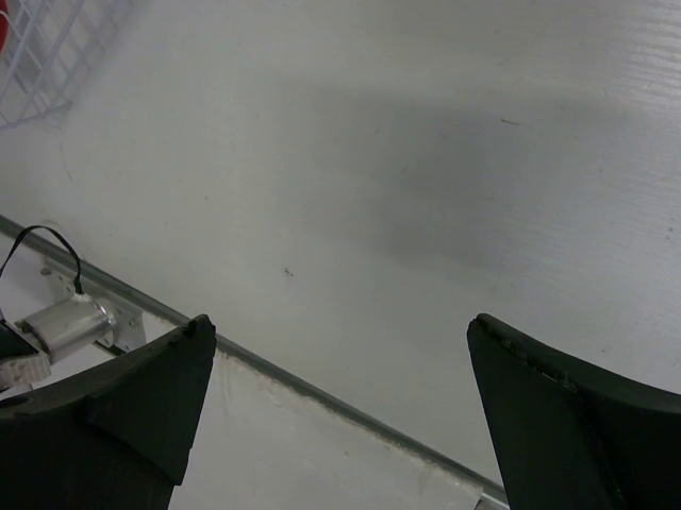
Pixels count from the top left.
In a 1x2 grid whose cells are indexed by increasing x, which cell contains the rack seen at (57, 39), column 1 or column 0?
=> column 0
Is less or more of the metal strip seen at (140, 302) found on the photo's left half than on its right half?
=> more
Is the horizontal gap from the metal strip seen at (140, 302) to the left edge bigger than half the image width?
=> no
